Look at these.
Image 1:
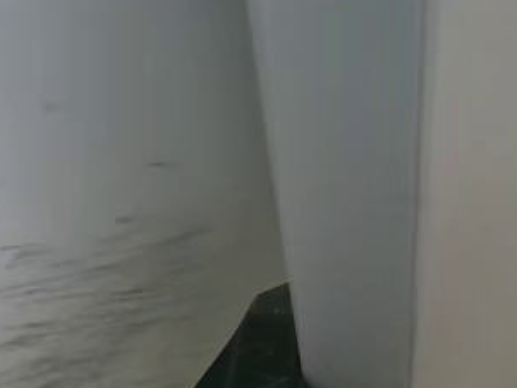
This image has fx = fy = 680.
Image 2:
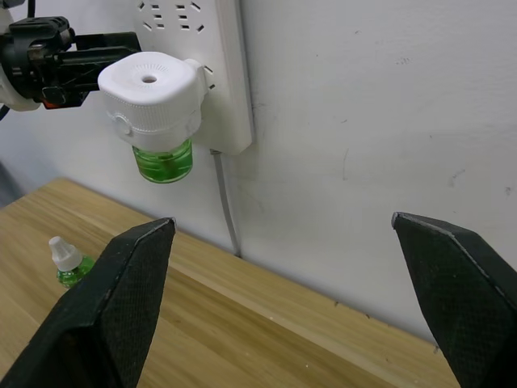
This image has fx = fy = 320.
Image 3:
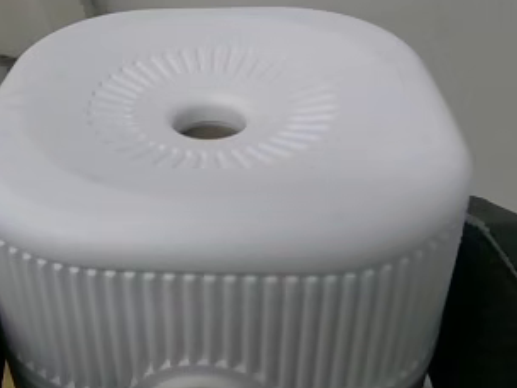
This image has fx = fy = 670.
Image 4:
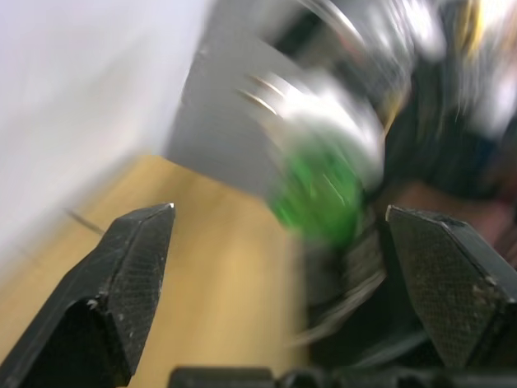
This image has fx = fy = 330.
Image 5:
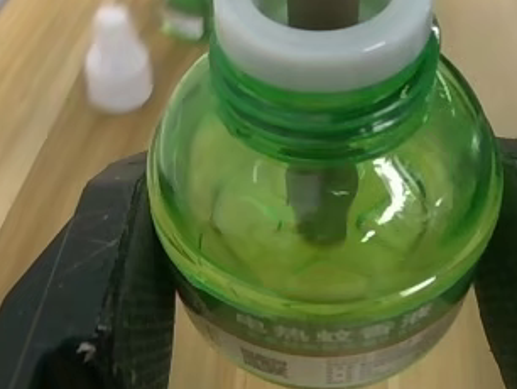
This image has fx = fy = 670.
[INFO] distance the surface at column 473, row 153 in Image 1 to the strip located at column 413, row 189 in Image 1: 5 millimetres
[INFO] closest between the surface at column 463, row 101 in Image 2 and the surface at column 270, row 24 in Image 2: the surface at column 463, row 101 in Image 2
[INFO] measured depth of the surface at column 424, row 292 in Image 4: 81 millimetres
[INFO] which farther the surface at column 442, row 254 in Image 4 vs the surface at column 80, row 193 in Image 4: the surface at column 80, row 193 in Image 4
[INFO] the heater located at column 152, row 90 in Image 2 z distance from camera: 184 millimetres
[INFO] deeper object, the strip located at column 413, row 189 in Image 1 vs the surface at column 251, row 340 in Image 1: the surface at column 251, row 340 in Image 1
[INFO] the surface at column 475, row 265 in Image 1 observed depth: 54 millimetres
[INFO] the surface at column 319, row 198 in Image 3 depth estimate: 65 millimetres
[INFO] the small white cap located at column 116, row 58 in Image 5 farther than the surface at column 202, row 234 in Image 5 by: 187 millimetres
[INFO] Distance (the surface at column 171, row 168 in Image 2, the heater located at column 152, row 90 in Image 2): 64 millimetres
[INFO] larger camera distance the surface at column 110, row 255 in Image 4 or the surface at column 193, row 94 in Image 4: the surface at column 193, row 94 in Image 4
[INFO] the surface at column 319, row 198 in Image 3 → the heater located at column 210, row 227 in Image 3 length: 11 millimetres
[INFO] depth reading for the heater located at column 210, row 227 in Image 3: 61 millimetres
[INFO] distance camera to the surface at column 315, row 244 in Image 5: 71 millimetres
